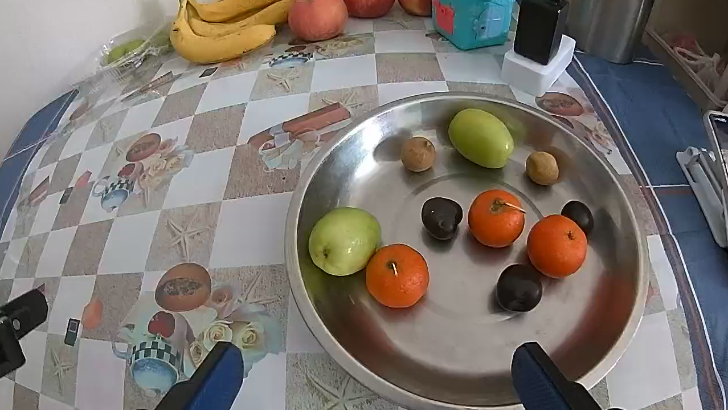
Query: Depth estimate for the green apple at [343, 241], please.
Result: 19.1cm
Query: What's the as-the-crow-flies distance from the round steel bowl at [441, 357] to the green apple at [343, 241]?
Result: 8.6cm
Query: How wide must the gripper open to fit around the green apple at [343, 241]?
Result: 3.6cm
